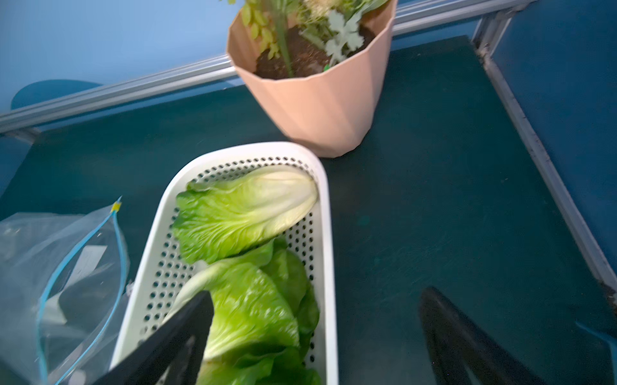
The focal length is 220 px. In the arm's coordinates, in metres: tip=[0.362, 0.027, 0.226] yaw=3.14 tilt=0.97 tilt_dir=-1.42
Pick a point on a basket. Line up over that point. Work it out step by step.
Basket: pixel (164, 273)
Spot straight below the gripper: (349, 306)
Gap right in the image ~ -0.236 m
Gap up in the image ~ 0.035 m
Image right, in the arm's axes = (cos(yaw), sin(yaw)) = (cos(3.14), sin(3.14)) = (-1.000, 0.002)
Image up, in the arm's axes = (-sin(yaw), cos(yaw)) = (-0.002, -1.000)
Move = gap right * image right + gap up * image up = -0.236 * (-1.000, 0.002) + 0.035 * (-0.002, -1.000) = (0.236, -0.035) m
Goal = tip + move = (0.362, 0.027) + (0.236, -0.035) = (0.598, -0.008) m
Length of the move = sqrt(0.236**2 + (-0.035)**2) = 0.239 m
Lined up before moving (within 0.02 m)? 0.239 >= 0.02, so no
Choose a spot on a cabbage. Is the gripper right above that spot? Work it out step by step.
Cabbage: pixel (234, 214)
Spot straight below the gripper: (349, 306)
Gap right in the image ~ -0.122 m
Gap up in the image ~ 0.090 m
Image right, in the arm's axes = (cos(yaw), sin(yaw)) = (cos(3.14), sin(3.14)) = (-1.000, 0.002)
Image up, in the arm's axes = (-sin(yaw), cos(yaw)) = (-0.002, -1.000)
Move = gap right * image right + gap up * image up = -0.122 * (-1.000, 0.002) + 0.090 * (-0.002, -1.000) = (0.122, -0.090) m
Goal = tip + move = (0.362, 0.027) + (0.122, -0.090) = (0.484, -0.063) m
Length of the move = sqrt(0.122**2 + (-0.090)**2) = 0.152 m
Lined up (within 0.02 m)? 0.152 >= 0.02, so no
